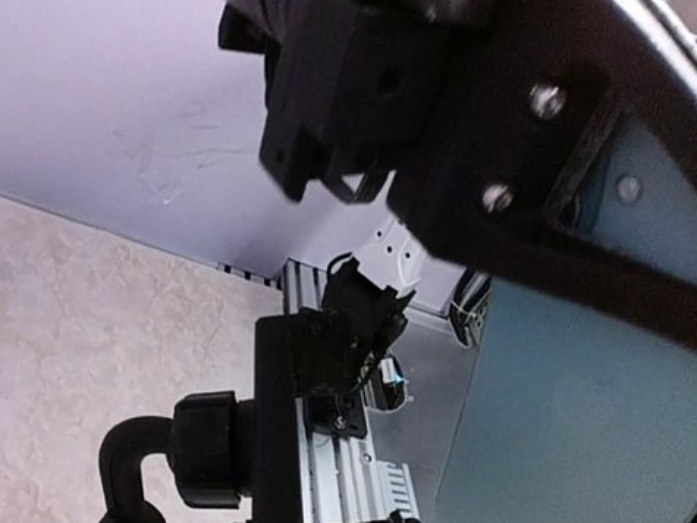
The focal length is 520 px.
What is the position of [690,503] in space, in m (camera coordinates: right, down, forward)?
(0.072, 0.048, 0.083)

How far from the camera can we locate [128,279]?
565 mm

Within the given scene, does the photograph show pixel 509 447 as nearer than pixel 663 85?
No

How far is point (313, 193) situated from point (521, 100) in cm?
64.3

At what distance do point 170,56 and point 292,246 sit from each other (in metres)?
0.320

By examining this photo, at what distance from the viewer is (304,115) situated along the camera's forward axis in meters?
0.091

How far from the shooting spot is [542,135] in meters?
0.084

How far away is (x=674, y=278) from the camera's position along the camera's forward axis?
0.264 feet

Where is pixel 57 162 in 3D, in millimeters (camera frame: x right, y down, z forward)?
(-400, -142, 633)

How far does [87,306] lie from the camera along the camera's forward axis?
19.59 inches

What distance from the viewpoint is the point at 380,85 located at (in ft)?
0.286

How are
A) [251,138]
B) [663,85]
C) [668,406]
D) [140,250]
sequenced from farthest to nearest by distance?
1. [251,138]
2. [140,250]
3. [668,406]
4. [663,85]

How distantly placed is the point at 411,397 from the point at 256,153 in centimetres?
37.4

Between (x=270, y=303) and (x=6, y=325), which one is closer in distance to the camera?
(x=6, y=325)

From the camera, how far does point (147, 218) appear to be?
70.1 centimetres

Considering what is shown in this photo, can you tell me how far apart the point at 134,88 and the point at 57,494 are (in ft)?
1.602

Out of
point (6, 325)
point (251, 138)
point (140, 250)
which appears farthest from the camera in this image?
point (251, 138)

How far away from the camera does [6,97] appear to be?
0.569 meters

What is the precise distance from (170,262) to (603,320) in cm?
60.2

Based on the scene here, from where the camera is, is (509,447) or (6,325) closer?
(509,447)

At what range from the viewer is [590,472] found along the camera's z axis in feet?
0.341

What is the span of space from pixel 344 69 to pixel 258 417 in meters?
0.071

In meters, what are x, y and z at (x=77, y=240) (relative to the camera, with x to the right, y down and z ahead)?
(-0.330, -0.029, 0.573)
